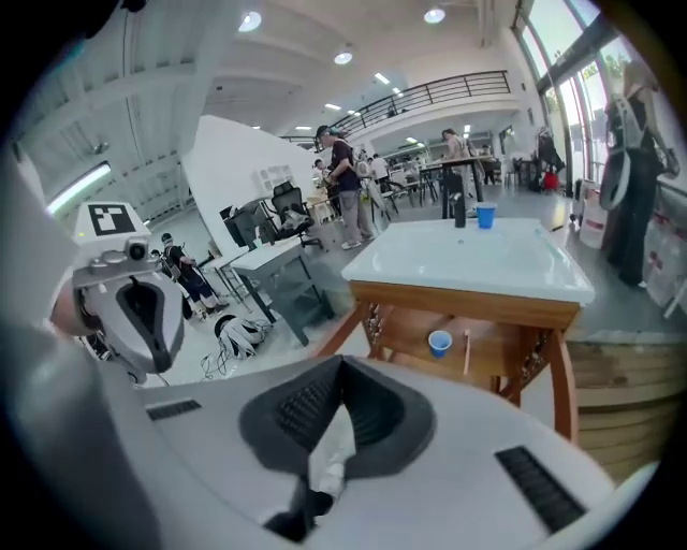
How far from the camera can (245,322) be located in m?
1.36

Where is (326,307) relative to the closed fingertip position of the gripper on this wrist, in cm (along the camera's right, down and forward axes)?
(-16.6, 25.5, 135.0)

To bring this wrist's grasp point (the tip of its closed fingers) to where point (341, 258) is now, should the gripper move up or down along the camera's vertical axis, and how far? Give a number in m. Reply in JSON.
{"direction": "up", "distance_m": 0.243}

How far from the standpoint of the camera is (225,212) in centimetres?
230.0

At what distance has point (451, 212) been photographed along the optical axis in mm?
1771

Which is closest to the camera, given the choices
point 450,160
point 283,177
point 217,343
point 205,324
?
point 450,160

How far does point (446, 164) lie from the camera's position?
4.384 feet

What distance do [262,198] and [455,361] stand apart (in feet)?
9.67

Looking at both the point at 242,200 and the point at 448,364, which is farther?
the point at 242,200

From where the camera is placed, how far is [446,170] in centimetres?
141.0

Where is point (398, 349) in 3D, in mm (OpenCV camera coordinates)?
(201, 285, 563)

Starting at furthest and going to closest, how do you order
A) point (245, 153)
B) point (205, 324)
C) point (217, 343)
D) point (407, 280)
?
1. point (245, 153)
2. point (205, 324)
3. point (217, 343)
4. point (407, 280)

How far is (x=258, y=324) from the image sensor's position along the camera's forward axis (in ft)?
5.10

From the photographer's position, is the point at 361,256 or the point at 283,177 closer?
the point at 361,256

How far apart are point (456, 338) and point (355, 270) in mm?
461

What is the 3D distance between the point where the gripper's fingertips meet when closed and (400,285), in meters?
0.30

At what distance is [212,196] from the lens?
2129mm

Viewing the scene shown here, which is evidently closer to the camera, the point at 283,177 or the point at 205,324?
the point at 205,324

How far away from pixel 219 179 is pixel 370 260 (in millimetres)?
3392

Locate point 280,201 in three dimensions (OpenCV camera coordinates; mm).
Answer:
(-1072, -1201, 2431)

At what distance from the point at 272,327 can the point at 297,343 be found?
0.47 metres

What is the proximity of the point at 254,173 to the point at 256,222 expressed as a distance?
174.5 centimetres

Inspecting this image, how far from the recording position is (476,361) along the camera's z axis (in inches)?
16.14

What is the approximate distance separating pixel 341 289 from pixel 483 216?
1.07 m

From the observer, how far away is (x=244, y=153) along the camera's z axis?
2.66 metres

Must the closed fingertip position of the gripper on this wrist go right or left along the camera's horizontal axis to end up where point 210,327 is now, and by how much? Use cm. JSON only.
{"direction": "left", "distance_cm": 204.8}

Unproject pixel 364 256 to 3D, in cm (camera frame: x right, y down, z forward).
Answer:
(6.1, -5.8, 51.8)
